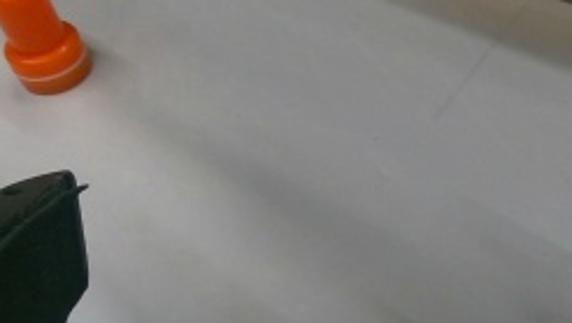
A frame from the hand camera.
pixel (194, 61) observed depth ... 7.4 in
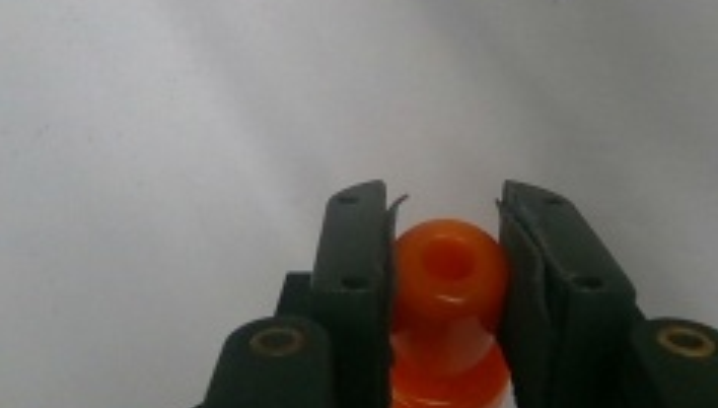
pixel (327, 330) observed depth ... 3.0 in
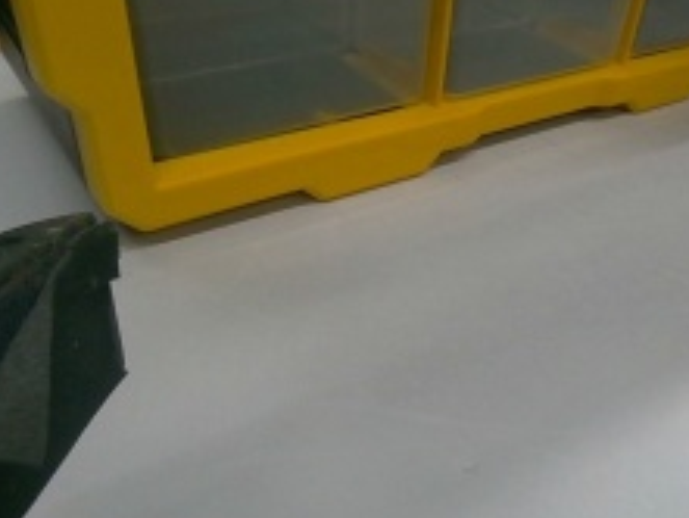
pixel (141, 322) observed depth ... 8.3 in
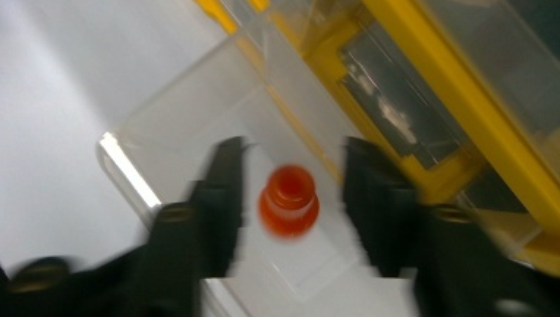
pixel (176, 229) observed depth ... 2.6 in
